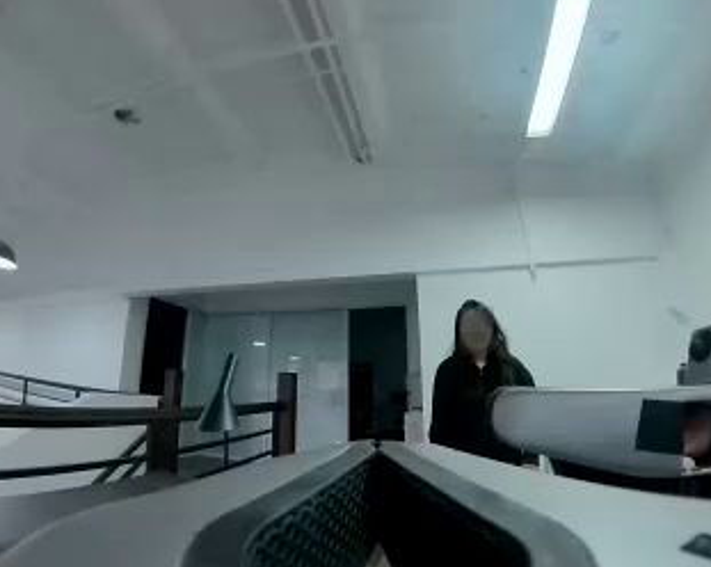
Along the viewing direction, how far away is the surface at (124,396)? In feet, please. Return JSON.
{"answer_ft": 10.5}
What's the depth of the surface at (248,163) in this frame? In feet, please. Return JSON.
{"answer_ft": 12.7}
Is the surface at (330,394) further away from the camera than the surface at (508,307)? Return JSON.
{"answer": true}
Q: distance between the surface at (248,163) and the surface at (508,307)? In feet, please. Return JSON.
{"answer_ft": 10.7}
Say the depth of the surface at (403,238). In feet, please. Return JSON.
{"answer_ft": 11.0}
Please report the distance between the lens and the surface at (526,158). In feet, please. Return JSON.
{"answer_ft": 10.8}
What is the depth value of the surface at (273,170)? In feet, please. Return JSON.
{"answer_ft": 13.0}
